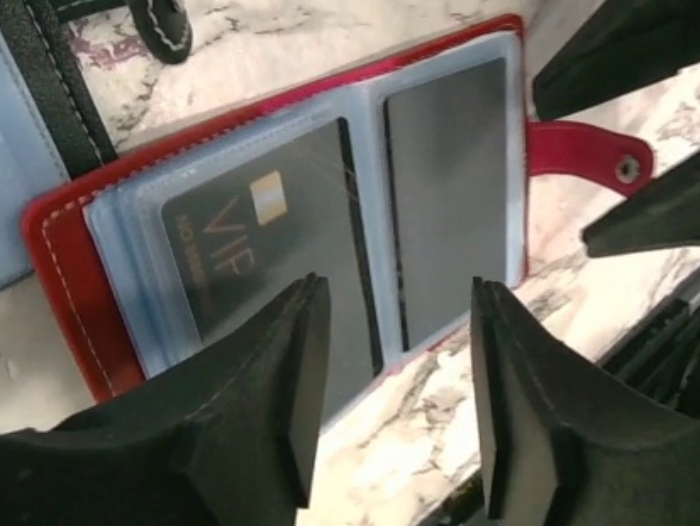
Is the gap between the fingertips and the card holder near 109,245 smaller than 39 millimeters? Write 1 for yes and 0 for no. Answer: 0
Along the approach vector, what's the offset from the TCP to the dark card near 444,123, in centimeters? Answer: Estimated 6.2 centimeters.
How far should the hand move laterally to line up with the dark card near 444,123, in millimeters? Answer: 11 millimeters to the right, more or less.
